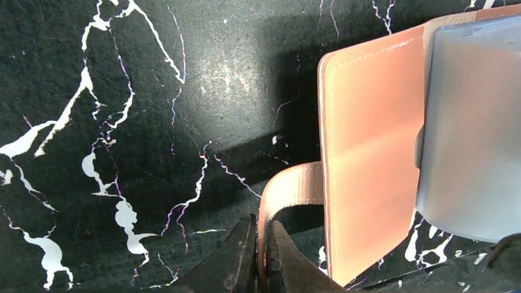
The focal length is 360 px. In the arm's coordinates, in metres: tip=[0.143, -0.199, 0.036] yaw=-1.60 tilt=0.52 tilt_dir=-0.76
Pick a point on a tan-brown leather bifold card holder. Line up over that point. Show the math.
Tan-brown leather bifold card holder: at (372, 74)
Going straight down, the gripper lands at: (244, 199)
Gap right in the image ~ 0.042 m
Gap up in the image ~ 0.059 m
Image right, in the arm's axes = (cos(yaw), sin(yaw)) = (cos(-1.60), sin(-1.60)) = (-0.029, -1.000)
Image up, in the arm's axes = (-sin(yaw), cos(yaw)) = (1.000, -0.029)
Move = gap right * image right + gap up * image up = 0.042 * (-0.029, -1.000) + 0.059 * (1.000, -0.029) = (0.058, -0.044) m
New position = tip + move = (0.143, -0.199) + (0.058, -0.044) = (0.201, -0.243) m
Length of the move = sqrt(0.058**2 + (-0.044)**2) = 0.073 m
Lined up before the move (within 0.02 m)? 0.073 >= 0.02, so no
